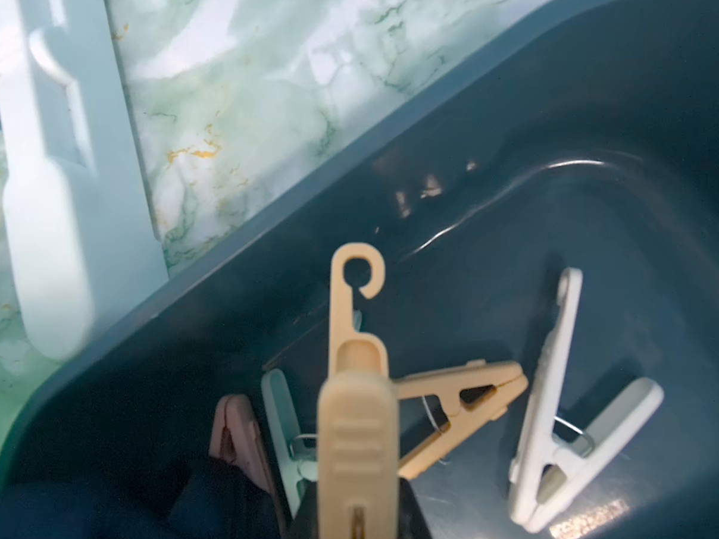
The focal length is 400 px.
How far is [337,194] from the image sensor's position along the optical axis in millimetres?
105

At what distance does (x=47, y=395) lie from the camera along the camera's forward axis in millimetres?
106

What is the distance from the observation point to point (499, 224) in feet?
0.47

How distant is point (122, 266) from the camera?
0.15 meters

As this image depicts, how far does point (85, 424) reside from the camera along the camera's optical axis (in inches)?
4.81

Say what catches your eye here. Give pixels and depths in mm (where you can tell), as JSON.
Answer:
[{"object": "dark teal plastic bin", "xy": [677, 81], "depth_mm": 111}, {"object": "pink clothespin", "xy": [239, 446], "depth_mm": 141}, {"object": "white clothespin", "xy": [558, 422], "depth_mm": 135}, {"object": "tan plastic clothespin", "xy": [357, 441]}, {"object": "pale mint clothespin", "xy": [280, 416], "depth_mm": 143}]

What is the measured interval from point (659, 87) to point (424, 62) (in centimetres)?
8.0

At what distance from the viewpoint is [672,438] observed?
0.421 ft

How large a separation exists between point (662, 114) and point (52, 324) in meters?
0.20

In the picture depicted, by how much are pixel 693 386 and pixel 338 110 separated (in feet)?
0.50

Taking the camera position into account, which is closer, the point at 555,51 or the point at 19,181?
the point at 555,51

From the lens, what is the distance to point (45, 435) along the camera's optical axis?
0.11 m

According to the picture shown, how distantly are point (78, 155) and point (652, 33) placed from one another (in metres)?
0.18

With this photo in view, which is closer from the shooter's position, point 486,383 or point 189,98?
point 486,383

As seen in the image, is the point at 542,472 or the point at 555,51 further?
the point at 542,472

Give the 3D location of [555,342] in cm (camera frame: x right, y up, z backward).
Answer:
(6.1, -2.2, -12.8)

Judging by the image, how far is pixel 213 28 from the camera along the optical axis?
18.3 centimetres

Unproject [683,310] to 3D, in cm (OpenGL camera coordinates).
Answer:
(10.1, -1.2, -12.9)
